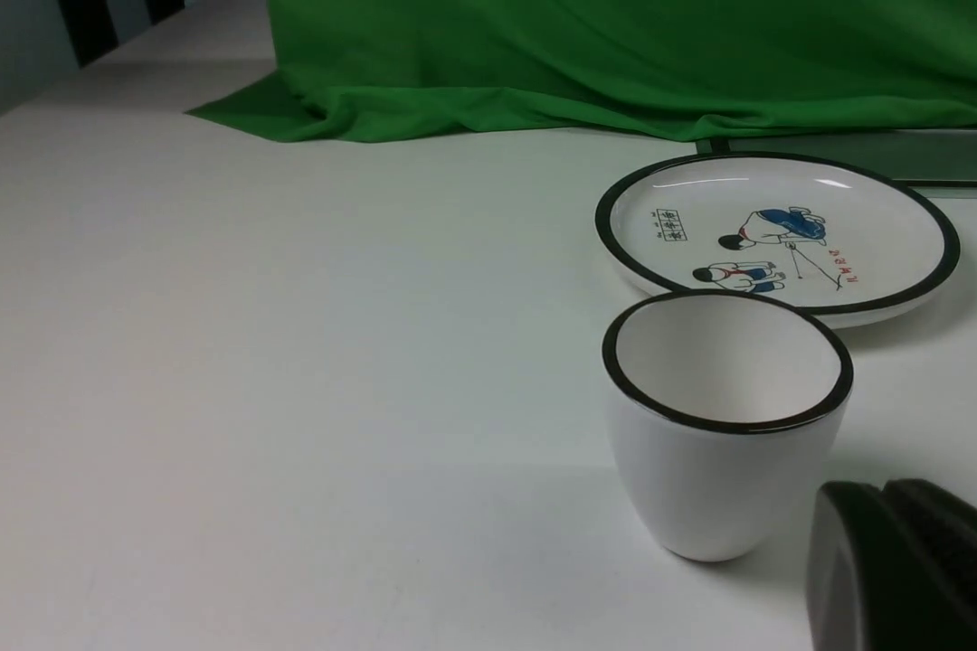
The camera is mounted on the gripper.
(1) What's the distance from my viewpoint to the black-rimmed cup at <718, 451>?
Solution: 23.0 centimeters
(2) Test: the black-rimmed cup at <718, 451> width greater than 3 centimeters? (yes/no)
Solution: Yes
